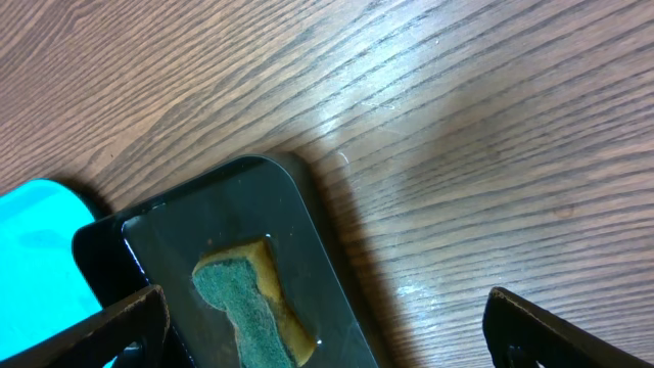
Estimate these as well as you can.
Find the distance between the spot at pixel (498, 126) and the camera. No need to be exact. About 18 centimeters.
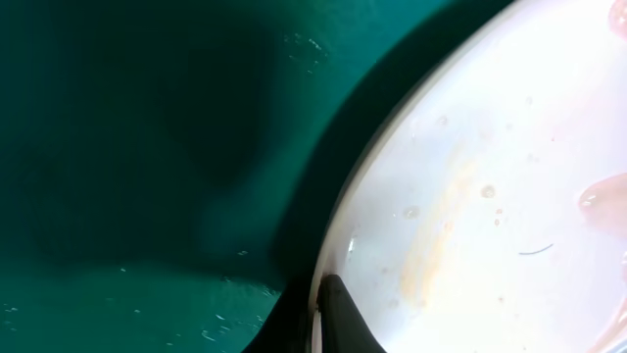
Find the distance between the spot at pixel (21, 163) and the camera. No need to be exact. About 7 centimeters.
